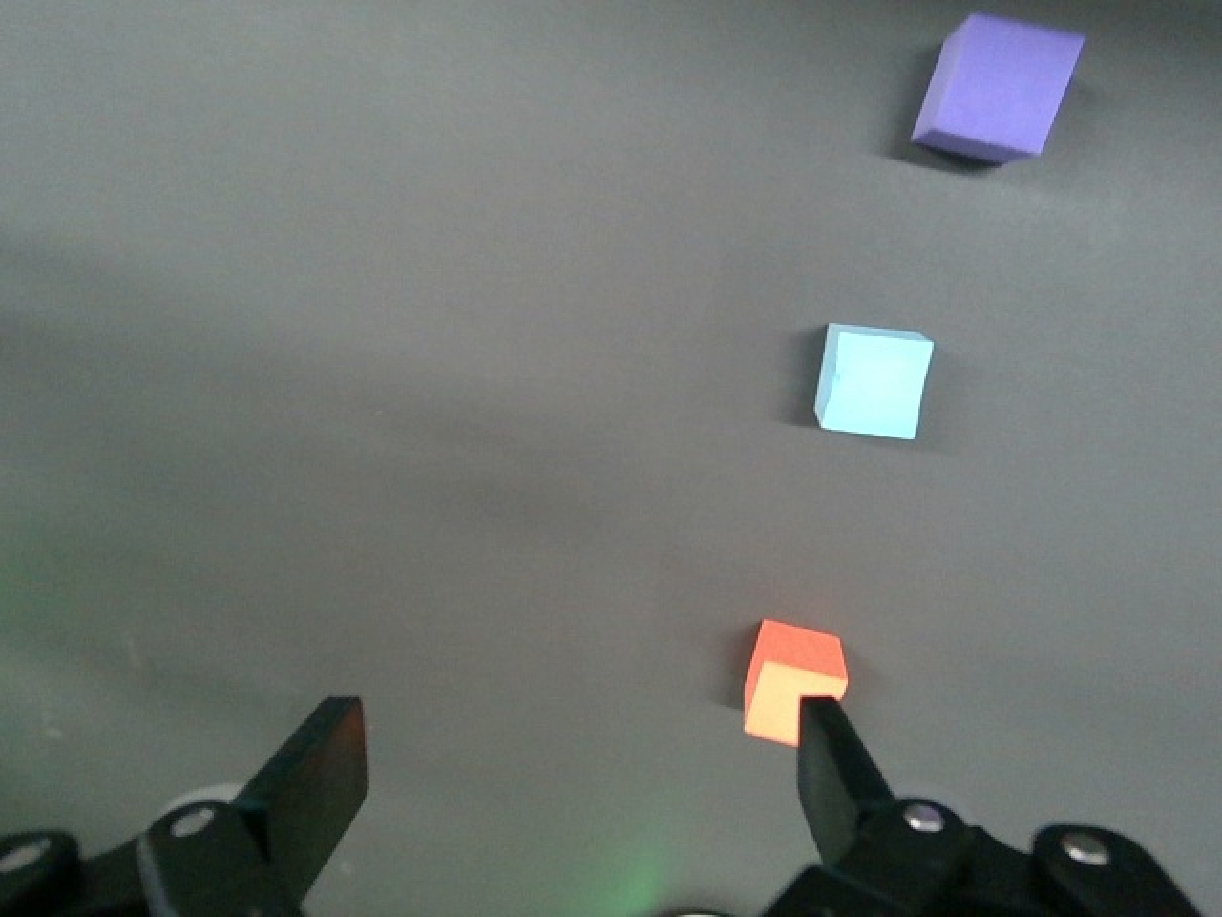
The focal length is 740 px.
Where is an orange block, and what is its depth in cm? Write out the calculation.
Pixel: (793, 681)
Edge pixels: (780, 744), (809, 629)
Size in the image = sqrt((809 - 780)**2 + (744 - 629)**2) = 119 px
Real size ~ 8.7 cm
Distance from the camera = focal length * real size / size in the image = 740 * 8.7 / 119 = 54.1 cm
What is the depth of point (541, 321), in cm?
54.2
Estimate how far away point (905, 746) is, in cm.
58.7
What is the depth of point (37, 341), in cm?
61.5
